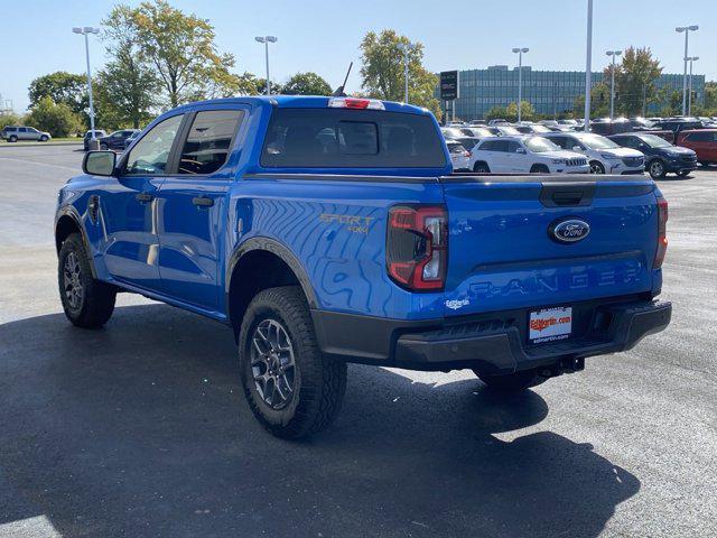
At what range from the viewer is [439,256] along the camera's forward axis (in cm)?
357

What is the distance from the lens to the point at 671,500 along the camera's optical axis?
371 cm

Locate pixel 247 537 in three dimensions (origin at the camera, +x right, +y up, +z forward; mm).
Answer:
(-474, -1140, 3361)

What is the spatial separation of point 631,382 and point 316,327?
2651mm

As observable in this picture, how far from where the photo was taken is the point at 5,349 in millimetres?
6441

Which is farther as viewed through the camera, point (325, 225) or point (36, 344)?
point (36, 344)

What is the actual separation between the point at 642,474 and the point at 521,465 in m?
0.60

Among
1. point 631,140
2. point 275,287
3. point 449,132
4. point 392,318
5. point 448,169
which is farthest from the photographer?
point 449,132

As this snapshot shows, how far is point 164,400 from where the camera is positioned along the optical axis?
515 centimetres

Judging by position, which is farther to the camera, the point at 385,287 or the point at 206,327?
the point at 206,327

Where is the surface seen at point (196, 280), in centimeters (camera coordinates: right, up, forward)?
(-107, -8, 522)

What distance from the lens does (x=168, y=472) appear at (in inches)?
158

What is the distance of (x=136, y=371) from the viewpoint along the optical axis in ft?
19.1

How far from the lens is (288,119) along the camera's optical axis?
200 inches

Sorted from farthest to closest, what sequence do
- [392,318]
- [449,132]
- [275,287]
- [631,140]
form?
[449,132] → [631,140] → [275,287] → [392,318]

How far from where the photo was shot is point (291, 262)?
4148mm

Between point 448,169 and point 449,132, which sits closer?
point 448,169

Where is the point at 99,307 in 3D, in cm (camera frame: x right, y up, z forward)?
(-226, -34, 689)

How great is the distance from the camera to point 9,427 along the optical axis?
4.66 meters

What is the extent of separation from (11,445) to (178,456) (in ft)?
3.19

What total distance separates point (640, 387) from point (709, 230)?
403 inches

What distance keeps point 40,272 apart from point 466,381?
6.67 metres

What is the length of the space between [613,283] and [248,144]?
2332mm
